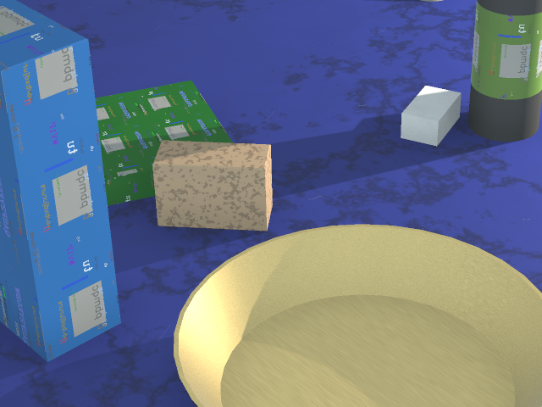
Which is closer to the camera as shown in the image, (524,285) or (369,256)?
(524,285)

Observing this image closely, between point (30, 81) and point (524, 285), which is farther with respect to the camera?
point (524, 285)

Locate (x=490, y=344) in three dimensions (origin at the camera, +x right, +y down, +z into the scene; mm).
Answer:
(145, 93, 819)

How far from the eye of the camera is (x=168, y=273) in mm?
901

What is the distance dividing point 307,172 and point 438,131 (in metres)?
0.117

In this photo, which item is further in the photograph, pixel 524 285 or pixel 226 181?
pixel 226 181

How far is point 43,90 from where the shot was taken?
0.728 metres

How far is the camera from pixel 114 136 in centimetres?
101.9

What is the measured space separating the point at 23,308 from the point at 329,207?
266mm

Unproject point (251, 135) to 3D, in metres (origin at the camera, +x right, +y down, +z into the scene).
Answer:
(-0.016, -0.058, 1.064)

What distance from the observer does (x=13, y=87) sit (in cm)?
71.3

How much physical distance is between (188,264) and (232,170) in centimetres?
7.6

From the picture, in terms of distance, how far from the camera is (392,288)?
0.864m

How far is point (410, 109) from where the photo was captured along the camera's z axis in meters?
1.046

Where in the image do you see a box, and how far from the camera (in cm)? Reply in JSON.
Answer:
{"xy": [213, 185], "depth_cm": 92.5}

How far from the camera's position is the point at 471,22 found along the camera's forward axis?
124.1 centimetres

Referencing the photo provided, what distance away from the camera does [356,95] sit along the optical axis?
112.0 centimetres

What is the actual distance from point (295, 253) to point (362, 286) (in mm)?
53
